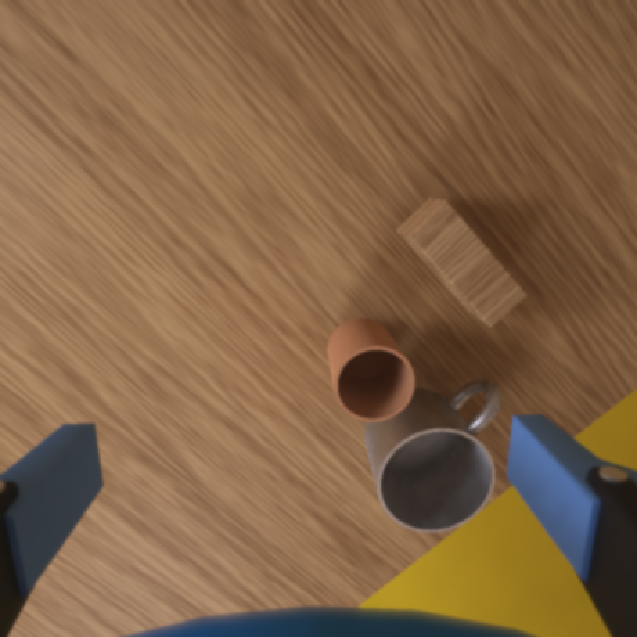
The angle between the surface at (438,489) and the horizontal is 89 degrees.
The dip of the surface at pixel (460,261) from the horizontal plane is 0 degrees.
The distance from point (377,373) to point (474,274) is 11.1 centimeters.
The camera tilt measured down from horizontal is 75 degrees.
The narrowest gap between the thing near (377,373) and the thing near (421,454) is 1.9 centimeters.
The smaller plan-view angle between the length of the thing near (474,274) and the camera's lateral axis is 46 degrees.
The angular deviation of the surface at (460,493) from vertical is 1 degree.
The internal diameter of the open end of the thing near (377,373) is 4.9 centimeters.
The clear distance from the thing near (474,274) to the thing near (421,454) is 4.4 centimeters.
